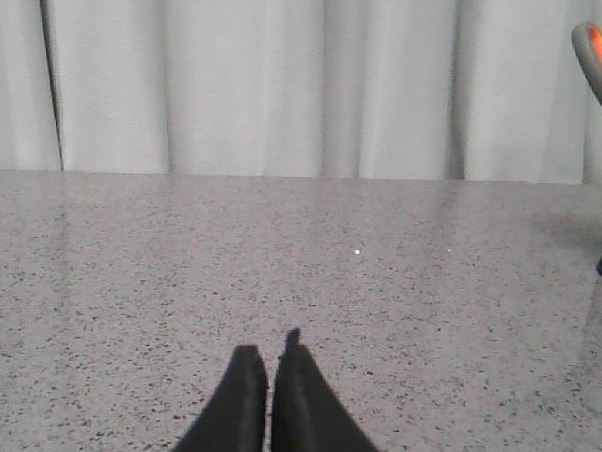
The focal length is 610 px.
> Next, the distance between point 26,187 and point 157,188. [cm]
Approx. 11.9 cm.
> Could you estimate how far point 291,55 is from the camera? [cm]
Approx. 58.7 cm.
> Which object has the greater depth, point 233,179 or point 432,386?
Point 233,179.
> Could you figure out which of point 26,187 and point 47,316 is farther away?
Point 26,187.
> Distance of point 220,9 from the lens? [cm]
Approx. 59.8 cm.
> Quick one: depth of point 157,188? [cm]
Approx. 57.4 cm.
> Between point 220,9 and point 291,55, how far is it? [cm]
Approx. 8.6 cm.
